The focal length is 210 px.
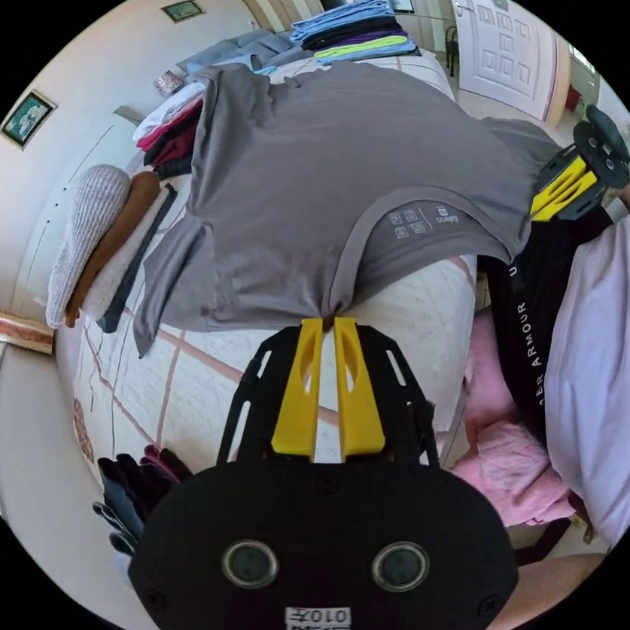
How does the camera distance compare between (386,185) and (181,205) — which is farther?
(181,205)

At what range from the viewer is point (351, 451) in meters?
0.059

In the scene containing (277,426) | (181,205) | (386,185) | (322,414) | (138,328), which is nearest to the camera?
(277,426)

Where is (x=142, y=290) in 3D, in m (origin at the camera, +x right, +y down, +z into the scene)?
(-0.363, -0.055, 0.358)

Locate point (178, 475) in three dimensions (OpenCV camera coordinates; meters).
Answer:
(-0.198, 0.226, 0.210)

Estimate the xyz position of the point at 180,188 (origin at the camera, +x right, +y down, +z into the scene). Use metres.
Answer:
(-0.351, -0.332, 0.430)

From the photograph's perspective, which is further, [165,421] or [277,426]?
[165,421]

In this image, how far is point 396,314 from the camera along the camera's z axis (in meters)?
0.198

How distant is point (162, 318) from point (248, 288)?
7.30 inches

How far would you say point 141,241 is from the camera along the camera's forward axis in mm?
374

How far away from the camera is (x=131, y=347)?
1.095 ft

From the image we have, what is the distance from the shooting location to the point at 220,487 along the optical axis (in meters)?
0.043

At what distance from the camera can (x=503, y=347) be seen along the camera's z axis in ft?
0.893

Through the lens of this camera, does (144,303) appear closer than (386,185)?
No

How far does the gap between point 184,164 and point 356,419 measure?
0.662 metres

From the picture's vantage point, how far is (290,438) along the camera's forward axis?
0.063 meters

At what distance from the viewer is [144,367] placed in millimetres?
306

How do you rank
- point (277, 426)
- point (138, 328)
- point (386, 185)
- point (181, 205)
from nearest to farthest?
point (277, 426) < point (386, 185) < point (138, 328) < point (181, 205)

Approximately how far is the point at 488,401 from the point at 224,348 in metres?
0.470

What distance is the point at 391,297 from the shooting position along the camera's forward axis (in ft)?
0.671

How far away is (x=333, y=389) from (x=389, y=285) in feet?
0.391

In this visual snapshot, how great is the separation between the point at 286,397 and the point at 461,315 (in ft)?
0.713

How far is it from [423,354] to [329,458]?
136 millimetres
